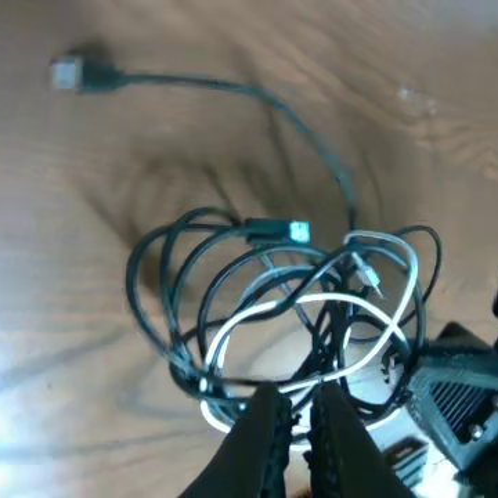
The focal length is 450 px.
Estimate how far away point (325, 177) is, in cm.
39.4
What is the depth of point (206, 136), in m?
0.296
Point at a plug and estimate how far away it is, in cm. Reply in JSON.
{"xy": [82, 75], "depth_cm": 23.2}
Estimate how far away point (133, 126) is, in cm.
25.7
